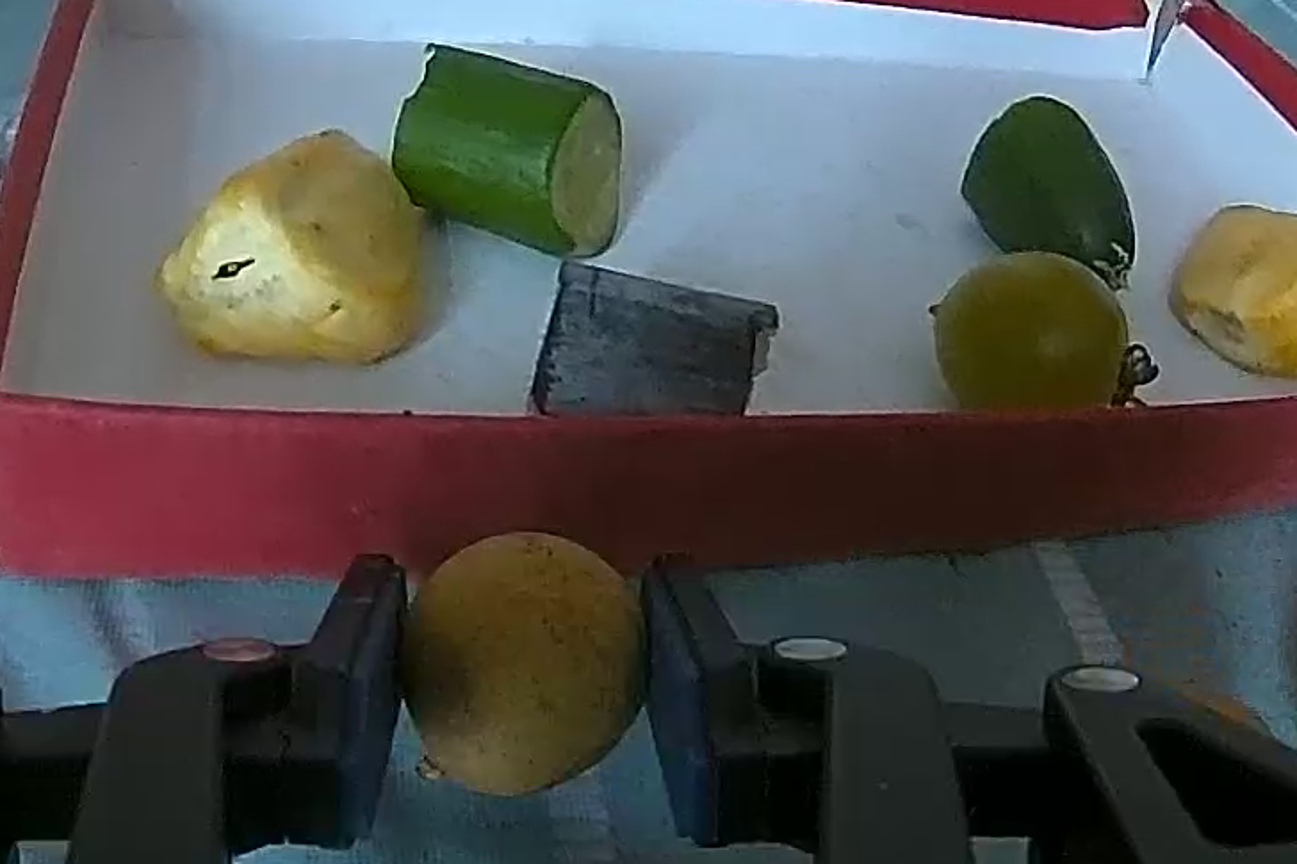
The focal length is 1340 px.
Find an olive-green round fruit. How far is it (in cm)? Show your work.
Location: (519, 661)
Endpoints: (522, 533), (522, 793)
Apparent span = 793 − 533 = 260 px
Physical span ≈ 2.7 cm
Depth = focal length × physical span ÷ apparent span = 1340 × 2.7 ÷ 260 = 13.9 cm
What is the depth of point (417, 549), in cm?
18.3
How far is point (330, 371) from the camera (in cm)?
22.1
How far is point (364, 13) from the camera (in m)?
0.33
